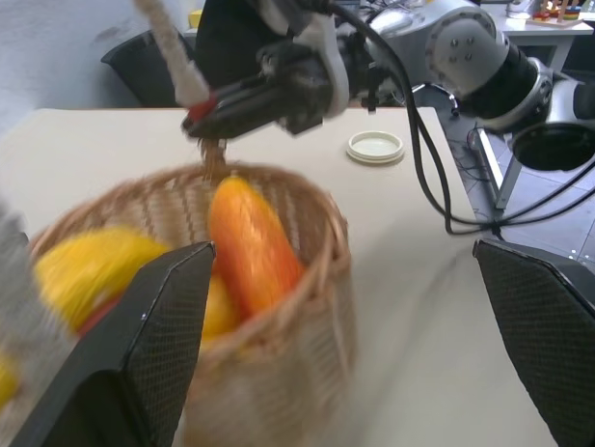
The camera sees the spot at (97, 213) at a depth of 28 centimetres.
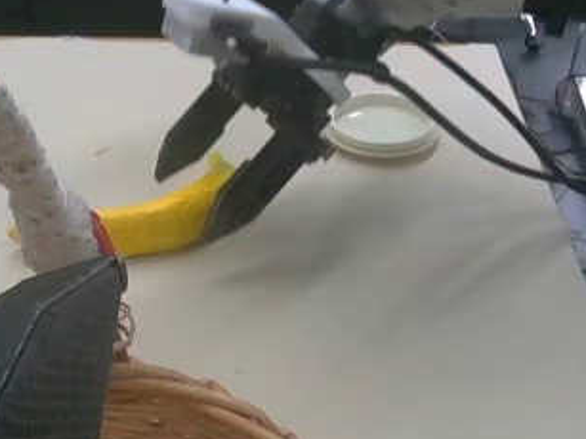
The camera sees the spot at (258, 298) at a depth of 42 centimetres.
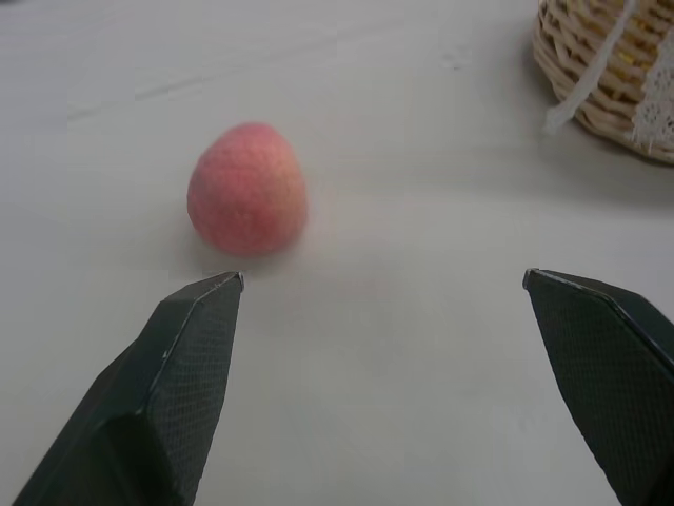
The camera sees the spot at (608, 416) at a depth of 7 centimetres.
